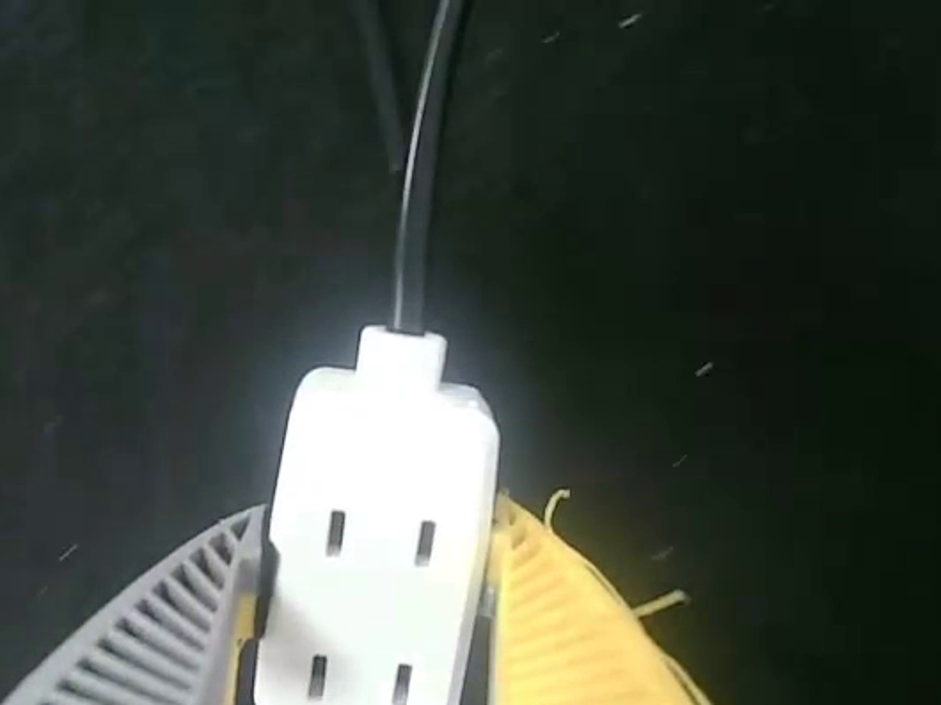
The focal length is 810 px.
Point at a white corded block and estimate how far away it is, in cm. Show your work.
Position in the image: (389, 457)
Edges: (273, 517), (486, 541)
Size in pixels = √((486 − 273)² + (541 − 517)²) = 214 px
Actual size ≈ 3.2 cm
Depth = focal length × actual size ÷ size in pixels = 810 × 3.2 ÷ 214 = 12.1 cm
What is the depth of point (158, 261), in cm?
17.7
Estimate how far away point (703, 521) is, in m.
0.174
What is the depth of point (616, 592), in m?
0.177
